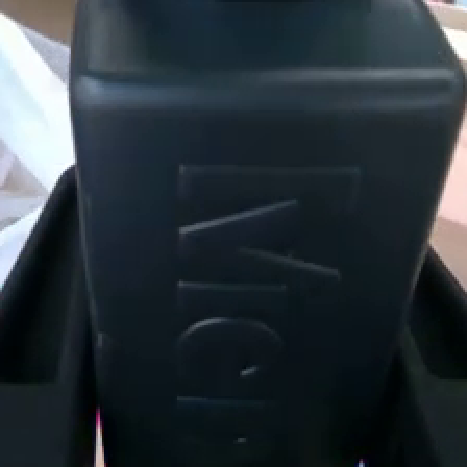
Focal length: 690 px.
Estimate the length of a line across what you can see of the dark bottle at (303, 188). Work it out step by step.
True size ≈ 3.2 cm
Edges: (80, 188), (440, 188)
Size in the image = 440 − 80 = 360 px
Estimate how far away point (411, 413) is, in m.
0.075
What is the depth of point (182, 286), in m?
0.068
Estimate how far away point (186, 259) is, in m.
0.065
